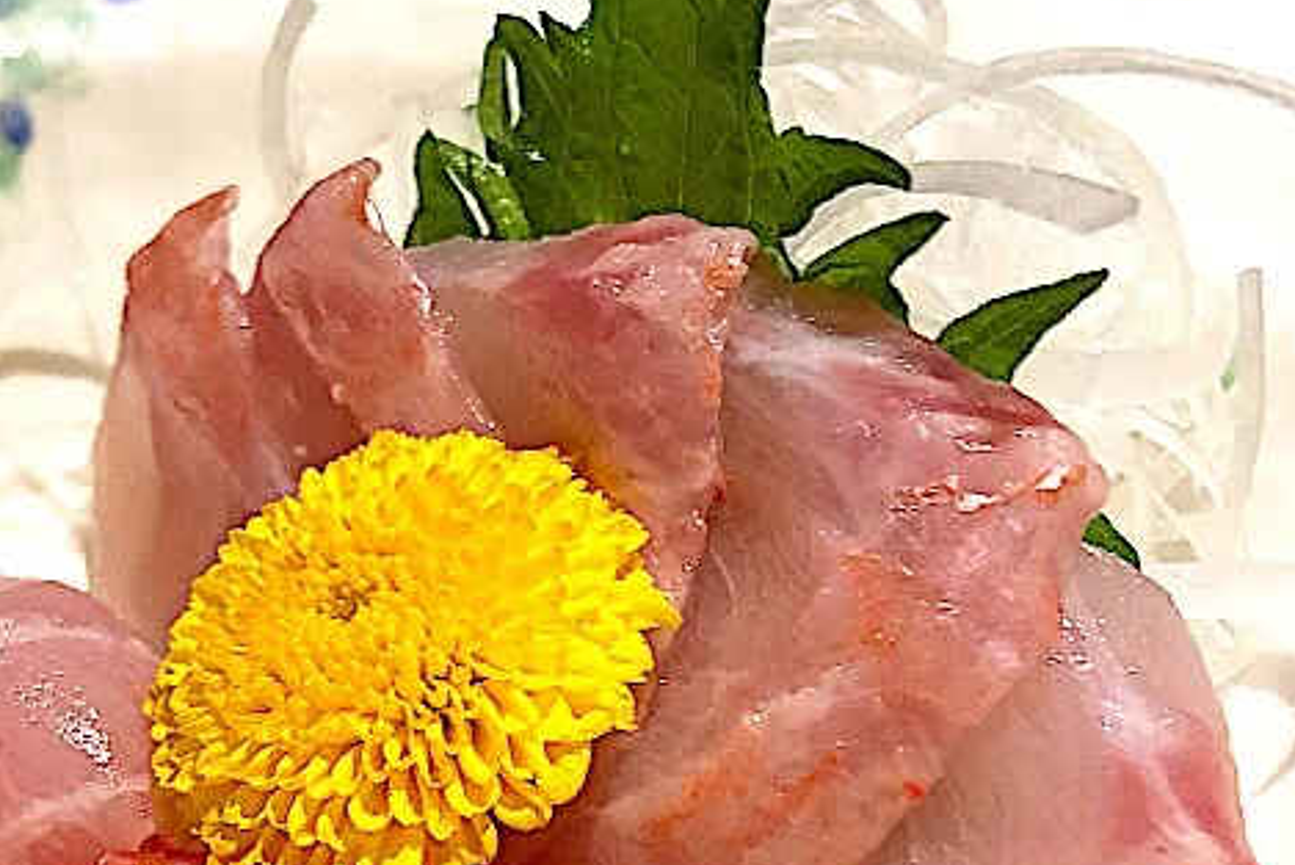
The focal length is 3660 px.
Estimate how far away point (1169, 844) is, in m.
0.272
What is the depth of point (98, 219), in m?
0.353
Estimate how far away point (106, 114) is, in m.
0.351
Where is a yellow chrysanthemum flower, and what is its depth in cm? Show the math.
Pixel: (401, 672)
Endpoints: (186, 838), (606, 501)
Apparent size = √((606 − 186)² + (838 − 501)²) = 538 px
Real size ≈ 3.9 cm
Distance = focal length × real size ÷ apparent size = 3660 × 3.9 ÷ 538 = 26.5 cm
